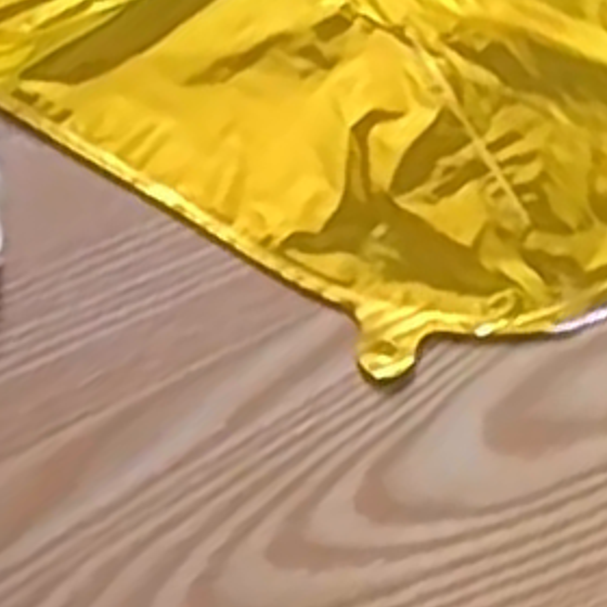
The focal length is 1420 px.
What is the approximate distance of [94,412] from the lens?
1.290 feet

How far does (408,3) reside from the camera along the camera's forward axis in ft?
1.440

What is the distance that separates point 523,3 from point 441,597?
0.612 feet

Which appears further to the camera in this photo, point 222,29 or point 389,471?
point 222,29

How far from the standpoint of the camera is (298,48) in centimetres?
43.4

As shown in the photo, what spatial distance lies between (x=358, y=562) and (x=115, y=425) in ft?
0.250

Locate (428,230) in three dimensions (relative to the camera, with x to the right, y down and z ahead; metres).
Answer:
(0.037, -0.021, 0.414)

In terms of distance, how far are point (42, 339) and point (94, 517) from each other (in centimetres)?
5.4

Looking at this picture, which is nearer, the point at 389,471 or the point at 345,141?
the point at 389,471

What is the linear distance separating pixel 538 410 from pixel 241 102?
0.129 meters

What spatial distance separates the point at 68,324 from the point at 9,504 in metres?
0.053

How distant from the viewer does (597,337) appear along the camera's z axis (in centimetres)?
40.2

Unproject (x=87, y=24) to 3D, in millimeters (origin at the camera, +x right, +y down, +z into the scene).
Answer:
(-67, -87, 441)

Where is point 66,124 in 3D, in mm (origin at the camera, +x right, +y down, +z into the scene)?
(-71, -54, 425)

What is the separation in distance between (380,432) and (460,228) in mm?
67

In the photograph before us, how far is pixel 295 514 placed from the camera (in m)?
0.382

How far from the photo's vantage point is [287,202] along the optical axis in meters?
0.420

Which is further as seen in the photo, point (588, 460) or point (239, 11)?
point (239, 11)

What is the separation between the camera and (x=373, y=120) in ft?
1.400

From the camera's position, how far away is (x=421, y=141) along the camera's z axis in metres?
0.425

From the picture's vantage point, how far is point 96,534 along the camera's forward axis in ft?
1.247
